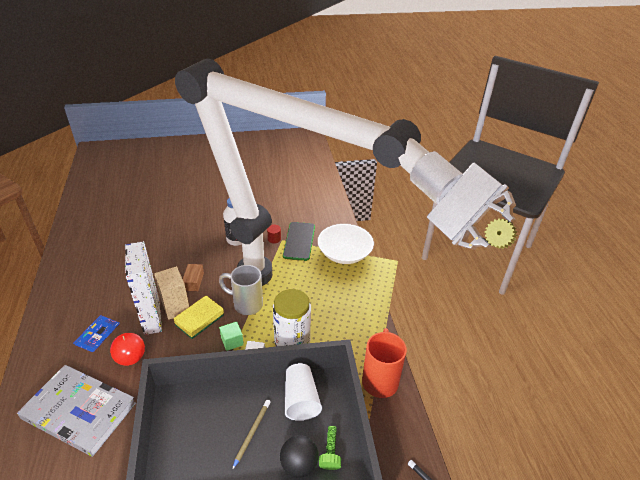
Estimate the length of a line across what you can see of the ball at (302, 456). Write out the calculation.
True span ≈ 6.4 cm
Opposite edges: (280, 456), (318, 456)
Span in the image = 318 - 280 = 38 px
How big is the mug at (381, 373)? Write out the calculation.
True span ≈ 12.5 cm
Opposite edges: (377, 396), (389, 333)
Span in the image = √((389 - 377)² + (396 - 333)²) = 64 px
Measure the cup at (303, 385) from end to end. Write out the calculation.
True span ≈ 10.1 cm
Opposite edges: (303, 364), (303, 419)
Span in the image = 419 - 364 = 55 px
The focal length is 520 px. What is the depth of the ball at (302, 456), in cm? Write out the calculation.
Depth = focal length × true span / span in the image = 520 × 6.4 / 38 = 87.6 cm
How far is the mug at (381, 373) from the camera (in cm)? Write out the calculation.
Depth = focal length × true span / span in the image = 520 × 12.5 / 64 = 101.6 cm
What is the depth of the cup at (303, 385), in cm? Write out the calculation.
Depth = focal length × true span / span in the image = 520 × 10.1 / 55 = 95.5 cm
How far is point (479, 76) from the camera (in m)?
4.052
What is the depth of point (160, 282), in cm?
110.8
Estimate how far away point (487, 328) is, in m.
2.151
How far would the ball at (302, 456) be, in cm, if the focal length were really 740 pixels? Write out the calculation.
Depth = focal length × true span / span in the image = 740 × 6.4 / 38 = 124.6 cm
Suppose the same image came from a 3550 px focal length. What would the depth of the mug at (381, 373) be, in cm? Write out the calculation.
Depth = focal length × true span / span in the image = 3550 × 12.5 / 64 = 693.4 cm
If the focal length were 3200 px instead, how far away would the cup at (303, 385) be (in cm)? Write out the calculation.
Depth = focal length × true span / span in the image = 3200 × 10.1 / 55 = 587.6 cm
